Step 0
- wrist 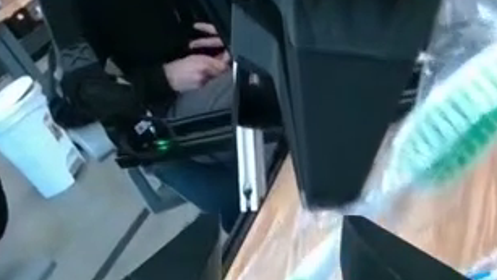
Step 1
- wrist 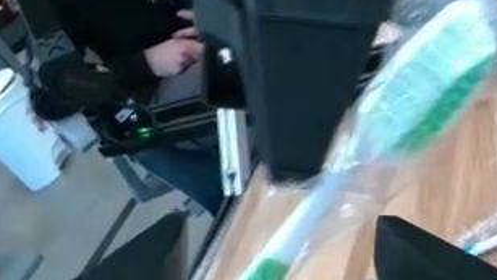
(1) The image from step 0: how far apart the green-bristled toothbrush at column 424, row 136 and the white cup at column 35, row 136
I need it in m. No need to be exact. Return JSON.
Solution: {"result_m": 2.8}
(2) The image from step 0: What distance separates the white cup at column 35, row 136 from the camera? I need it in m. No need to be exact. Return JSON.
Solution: {"result_m": 2.7}
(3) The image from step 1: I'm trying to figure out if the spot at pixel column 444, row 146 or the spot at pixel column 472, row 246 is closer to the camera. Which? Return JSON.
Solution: {"result": "spot at pixel column 472, row 246"}
